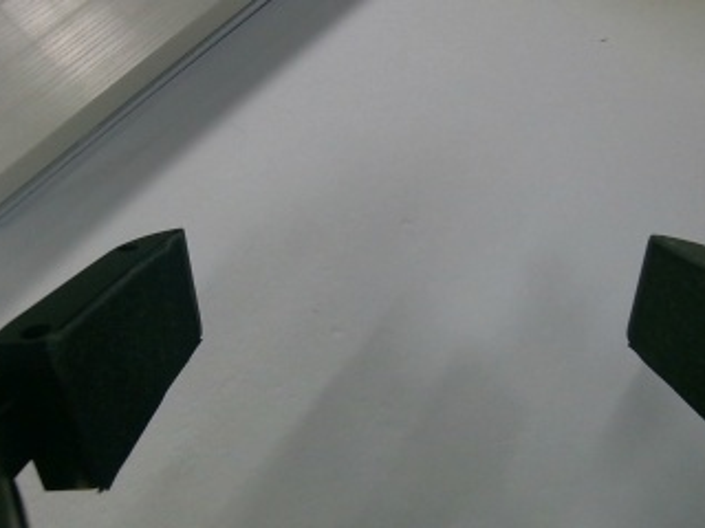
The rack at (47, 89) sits 21.1 centimetres from the camera.
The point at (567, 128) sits 16.1 centimetres from the camera.
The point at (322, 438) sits 13.0 centimetres from the camera.
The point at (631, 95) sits 16.2 centimetres from the camera.
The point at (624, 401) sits 11.8 centimetres from the camera.
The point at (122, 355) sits 7.6 centimetres from the camera.
